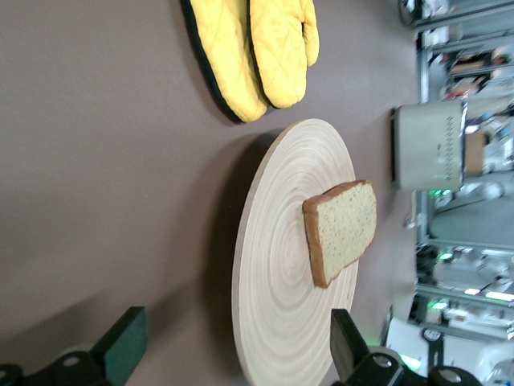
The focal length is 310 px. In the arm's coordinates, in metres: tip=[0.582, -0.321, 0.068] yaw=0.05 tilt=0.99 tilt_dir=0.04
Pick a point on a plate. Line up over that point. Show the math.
Plate: pixel (277, 273)
Spot straight below the gripper: (149, 286)
Error right in the image ≈ 0.144 m
Error up in the image ≈ -0.032 m (measured parallel to the ground, though from here the point appears above the landing spot)
Image right, in the arm's axes = (cos(yaw), sin(yaw)) = (cos(0.05), sin(0.05)) = (0.999, 0.050)
Image up, in the arm's axes = (-sin(yaw), cos(yaw)) = (-0.050, 0.999)
Move = error right × image right + error up × image up = 0.144 × (0.999, 0.050) + (-0.032) × (-0.050, 0.999) = (0.145, -0.025) m
Target = tip + move = (0.582, -0.321) + (0.145, -0.025) = (0.727, -0.346) m
Length of the move = √(0.145² + (-0.025)²) = 0.147 m
Lined up before the move (within 0.02 m)? 0.147 ≥ 0.02, so no
